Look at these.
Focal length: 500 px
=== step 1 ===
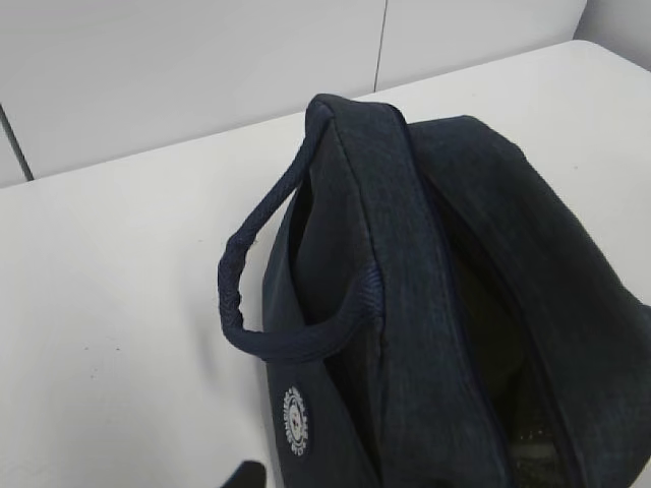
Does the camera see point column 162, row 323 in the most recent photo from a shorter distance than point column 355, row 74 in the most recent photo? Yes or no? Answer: yes
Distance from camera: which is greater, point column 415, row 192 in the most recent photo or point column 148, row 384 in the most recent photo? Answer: point column 148, row 384 in the most recent photo
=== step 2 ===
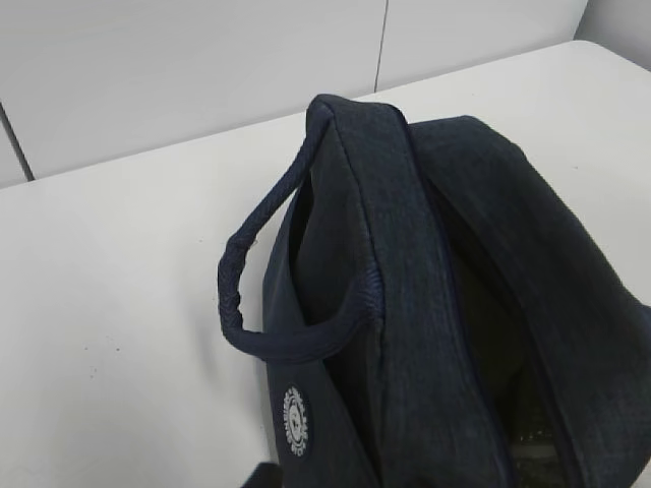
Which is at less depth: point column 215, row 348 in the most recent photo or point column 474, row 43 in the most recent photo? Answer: point column 215, row 348 in the most recent photo
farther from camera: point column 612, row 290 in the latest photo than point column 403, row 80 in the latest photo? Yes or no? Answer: no
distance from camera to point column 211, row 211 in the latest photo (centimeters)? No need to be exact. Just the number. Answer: 49
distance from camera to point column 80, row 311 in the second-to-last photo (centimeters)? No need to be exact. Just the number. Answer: 41
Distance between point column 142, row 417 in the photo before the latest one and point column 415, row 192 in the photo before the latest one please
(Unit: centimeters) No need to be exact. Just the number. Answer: 26
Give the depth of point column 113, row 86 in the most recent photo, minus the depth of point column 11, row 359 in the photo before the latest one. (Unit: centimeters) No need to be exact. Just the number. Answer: 12
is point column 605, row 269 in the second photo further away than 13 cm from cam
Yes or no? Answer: yes
